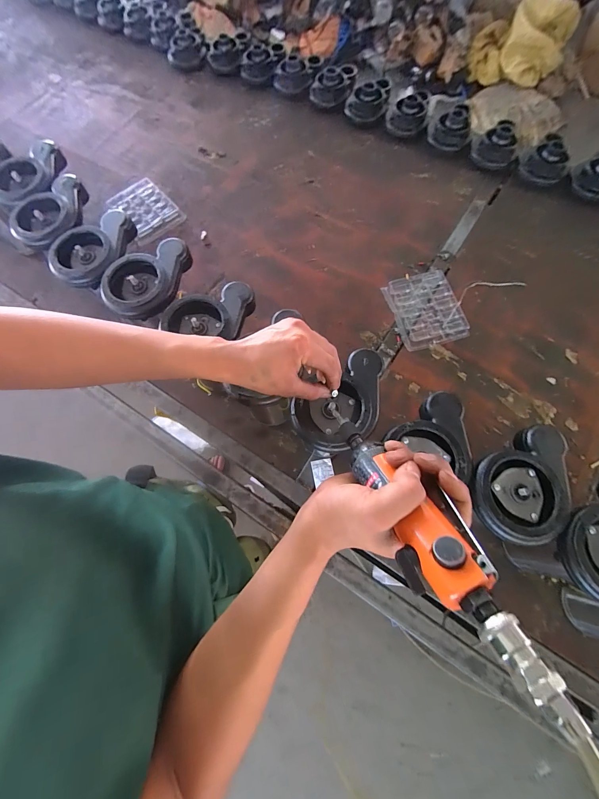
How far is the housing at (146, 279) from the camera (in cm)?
54.6
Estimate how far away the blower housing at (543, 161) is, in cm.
80.3
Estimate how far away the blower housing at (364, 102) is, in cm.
90.4
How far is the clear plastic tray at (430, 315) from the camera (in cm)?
70.5
